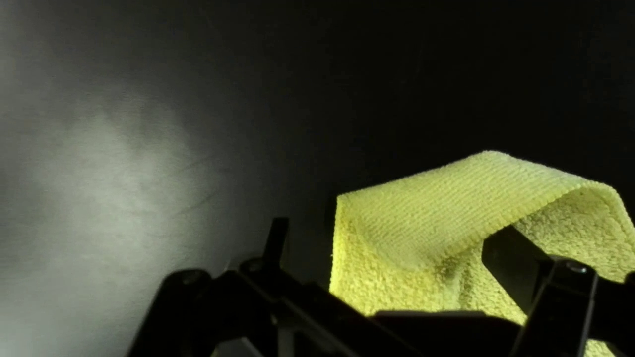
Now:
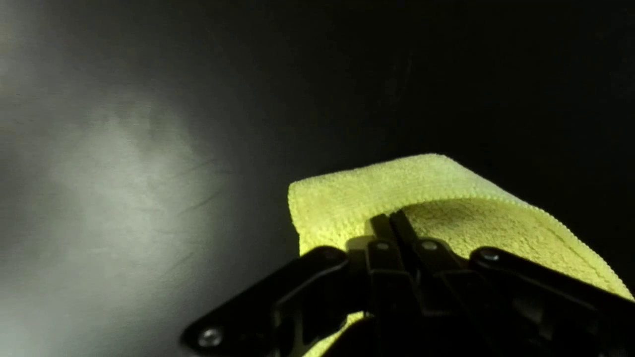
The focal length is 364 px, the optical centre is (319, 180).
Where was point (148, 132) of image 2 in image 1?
[139, 128]
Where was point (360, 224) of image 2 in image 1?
moved
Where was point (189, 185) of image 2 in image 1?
[184, 185]
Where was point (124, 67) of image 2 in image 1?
[113, 58]
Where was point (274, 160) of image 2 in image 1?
[276, 158]
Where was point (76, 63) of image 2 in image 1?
[60, 54]
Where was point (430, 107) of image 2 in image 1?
[444, 99]
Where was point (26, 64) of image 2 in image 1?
[5, 56]
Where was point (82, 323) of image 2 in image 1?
[69, 334]
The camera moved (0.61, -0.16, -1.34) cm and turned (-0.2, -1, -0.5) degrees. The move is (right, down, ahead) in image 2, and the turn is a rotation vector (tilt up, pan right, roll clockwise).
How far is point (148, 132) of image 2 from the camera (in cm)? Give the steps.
In image 1: (139, 128)
Lens distortion: small
Without the rotation = (139, 128) rotated by (0.2, 1, 0.5) degrees = (147, 126)
Shift in y = 126 - 132 = -6 px, too small to triangulate
Depth ≈ 20.4 cm
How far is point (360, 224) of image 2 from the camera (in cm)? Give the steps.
In image 1: it moved, so can't triangulate
Depth ≈ 15.4 cm
